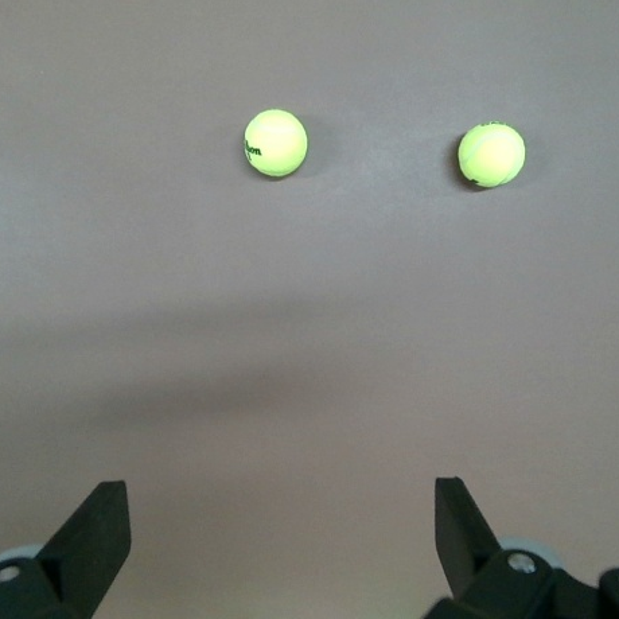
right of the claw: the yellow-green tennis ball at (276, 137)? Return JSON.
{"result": false}
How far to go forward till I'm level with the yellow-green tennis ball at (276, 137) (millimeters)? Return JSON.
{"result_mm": 398}
